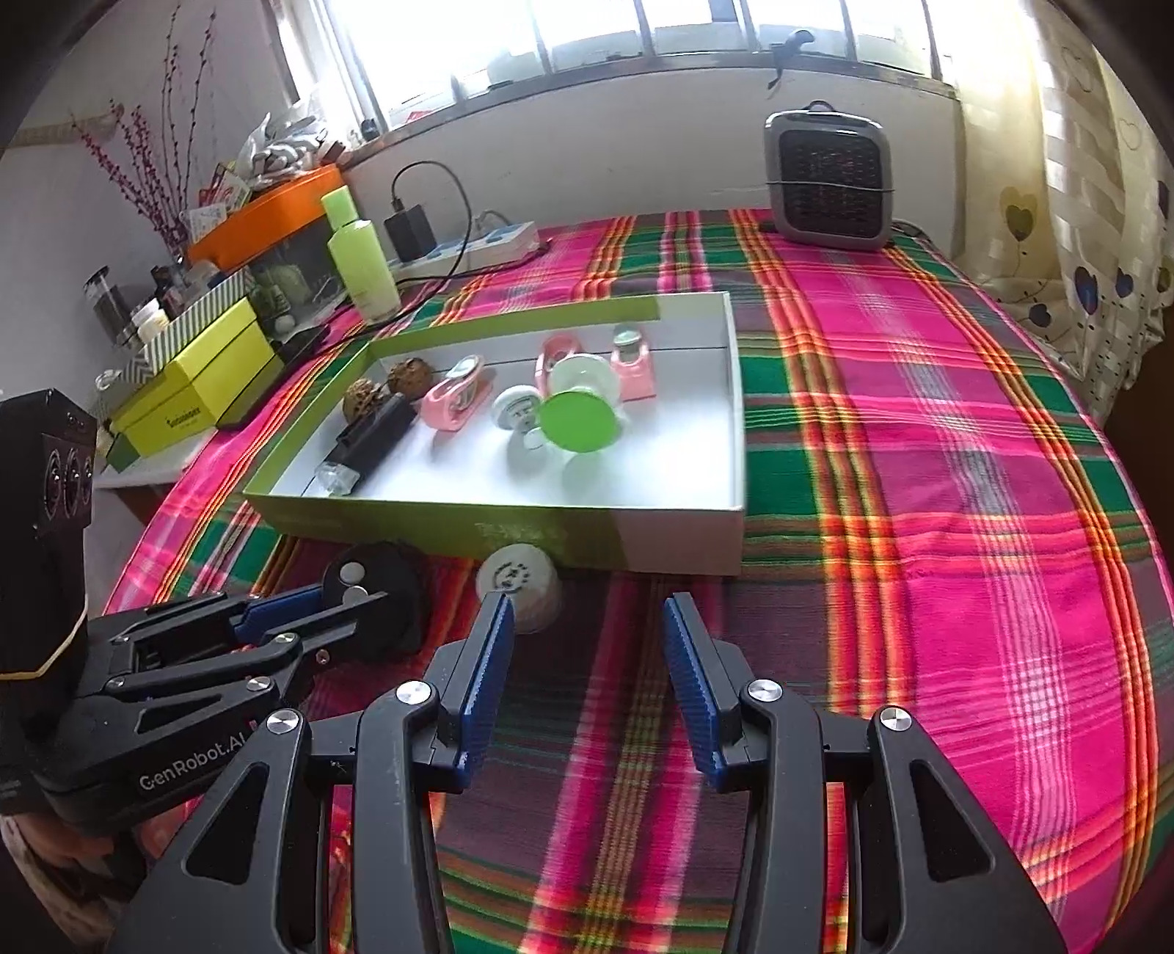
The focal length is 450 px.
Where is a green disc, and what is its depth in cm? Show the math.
Pixel: (580, 422)
Edge pixels: (543, 433), (614, 409)
Size in pixels = √((614 - 543)² + (433 - 409)²) = 75 px
Real size ≈ 3.3 cm
Distance = focal length × real size / size in pixels = 450 × 3.3 / 75 = 19.8 cm
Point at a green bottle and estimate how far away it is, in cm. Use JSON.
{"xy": [356, 249], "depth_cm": 36.2}
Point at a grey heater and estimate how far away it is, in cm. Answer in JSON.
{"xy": [829, 164], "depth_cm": 26.6}
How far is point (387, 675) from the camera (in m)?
0.150
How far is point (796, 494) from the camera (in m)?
0.163
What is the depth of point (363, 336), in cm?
40.4
